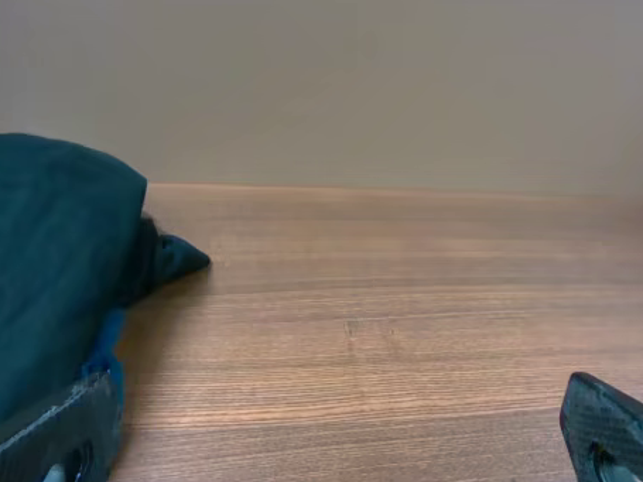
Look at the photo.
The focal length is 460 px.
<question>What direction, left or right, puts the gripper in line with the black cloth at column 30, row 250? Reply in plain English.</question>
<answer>In this image, the black cloth sits on the gripper's left.</answer>
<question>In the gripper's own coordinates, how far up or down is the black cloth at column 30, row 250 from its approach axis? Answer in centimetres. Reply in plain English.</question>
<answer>The TCP, moving up or down in the gripper's frame to center on the black cloth at column 30, row 250, needs to go 6.2 cm down.</answer>
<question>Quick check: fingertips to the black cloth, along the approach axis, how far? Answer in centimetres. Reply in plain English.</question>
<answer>Projected onto the approach axis, the distance from the fingertips to the black cloth comes to 17.7 cm.</answer>
